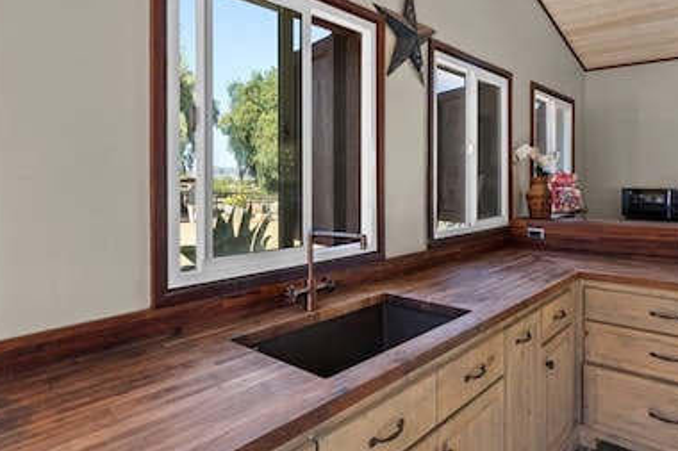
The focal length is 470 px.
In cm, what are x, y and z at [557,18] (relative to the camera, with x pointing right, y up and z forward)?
(169, 160, 342)

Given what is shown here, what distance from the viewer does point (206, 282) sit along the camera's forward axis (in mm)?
1490

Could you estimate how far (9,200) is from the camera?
1081 millimetres

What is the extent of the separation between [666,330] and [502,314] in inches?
38.0

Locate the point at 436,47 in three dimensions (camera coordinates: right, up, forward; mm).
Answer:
(508, 931, 2348)

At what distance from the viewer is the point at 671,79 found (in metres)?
3.64

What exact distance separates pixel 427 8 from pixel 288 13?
896mm

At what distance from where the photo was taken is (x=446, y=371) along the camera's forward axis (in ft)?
4.48

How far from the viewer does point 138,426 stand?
0.91 m

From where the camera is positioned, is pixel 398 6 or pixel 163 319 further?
pixel 398 6

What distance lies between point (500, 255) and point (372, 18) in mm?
1539

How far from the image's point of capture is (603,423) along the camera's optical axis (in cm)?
222

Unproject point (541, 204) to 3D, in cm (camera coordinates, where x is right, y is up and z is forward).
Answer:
(138, 16, 316)

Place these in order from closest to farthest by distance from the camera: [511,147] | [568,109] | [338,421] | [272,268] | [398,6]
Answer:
[338,421]
[272,268]
[398,6]
[511,147]
[568,109]

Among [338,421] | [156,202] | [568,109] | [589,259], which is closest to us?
[338,421]

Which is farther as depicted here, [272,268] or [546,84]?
[546,84]

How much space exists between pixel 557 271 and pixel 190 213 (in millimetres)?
1696

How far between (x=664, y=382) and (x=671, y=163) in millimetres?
2463

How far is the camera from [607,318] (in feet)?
7.12

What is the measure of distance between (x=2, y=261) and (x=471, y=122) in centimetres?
237

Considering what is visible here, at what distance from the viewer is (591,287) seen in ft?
7.24

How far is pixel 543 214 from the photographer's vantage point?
10.4 ft

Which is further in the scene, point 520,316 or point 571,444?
point 571,444
